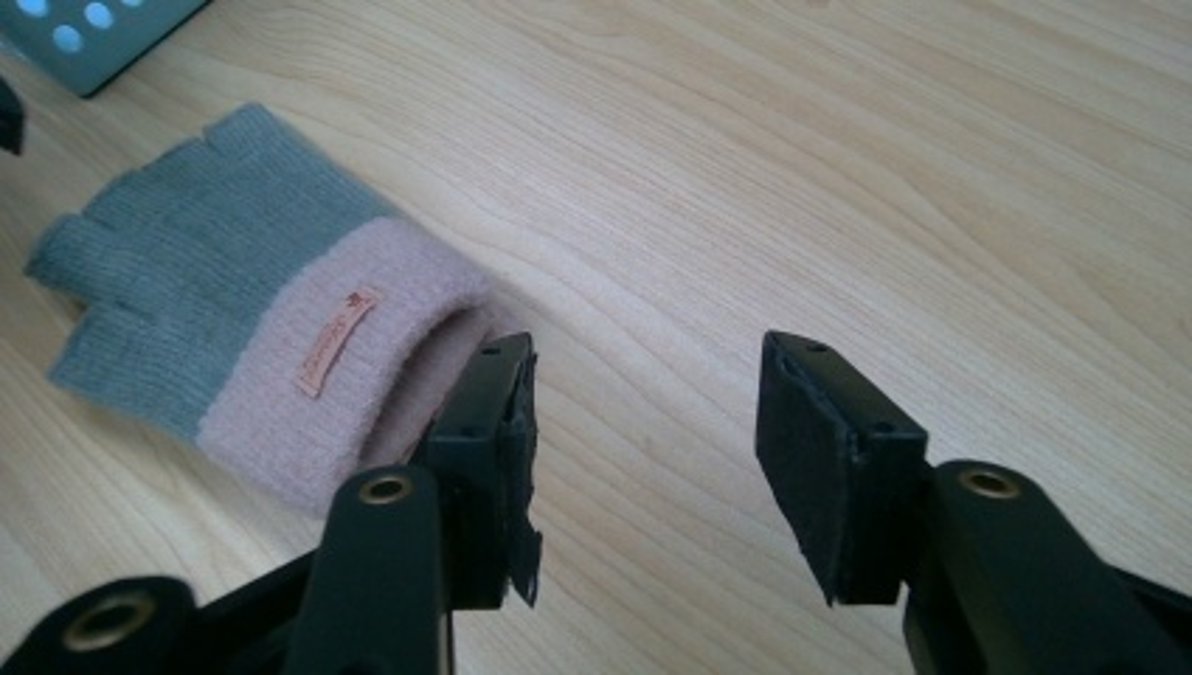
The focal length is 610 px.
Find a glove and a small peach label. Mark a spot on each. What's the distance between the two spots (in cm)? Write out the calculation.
Glove: pixel (288, 319), depth ≈ 16.7 cm
Small peach label: pixel (366, 296), depth ≈ 16.4 cm
Difference in the image plane ≈ 2.4 cm
Depth difference = 16.7 - 16.4 = 0.3 cm
Total distance = √(difference in the image plane² + depth difference²) = √(2.4² + 0.3²) = 2.4 cm
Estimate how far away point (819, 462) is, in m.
0.079
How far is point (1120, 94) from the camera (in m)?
0.229
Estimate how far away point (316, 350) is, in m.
0.160
